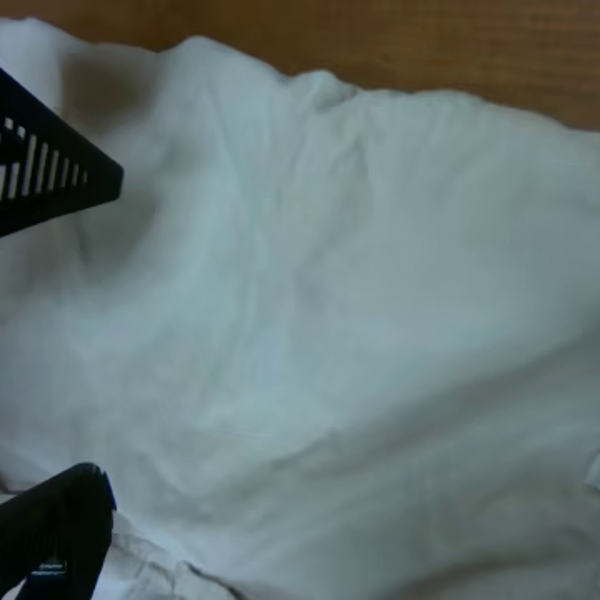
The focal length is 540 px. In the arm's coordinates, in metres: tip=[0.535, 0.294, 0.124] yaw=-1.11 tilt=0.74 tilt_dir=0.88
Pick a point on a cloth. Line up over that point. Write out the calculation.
Cloth: at (410, 299)
Going straight down, the gripper lands at: (476, 460)
Gap right in the picture: about -0.026 m
Gap up in the picture: about 0.067 m
Picture right, in the arm's axes = (cos(yaw), sin(yaw)) = (cos(-1.11), sin(-1.11)) = (0.445, -0.896)
Picture up, in the arm's axes = (-sin(yaw), cos(yaw)) = (0.896, 0.445)
Move = gap right * picture right + gap up * picture up = -0.026 * (0.445, -0.896) + 0.067 * (0.896, 0.445) = (0.048, 0.053) m
Goal = tip + move = (0.535, 0.294) + (0.048, 0.053) = (0.583, 0.347) m
Distance to move = sqrt(0.048^2 + 0.053^2) = 0.072 m
Lined up before the move (within 0.02 m)? 0.072 >= 0.02, so no
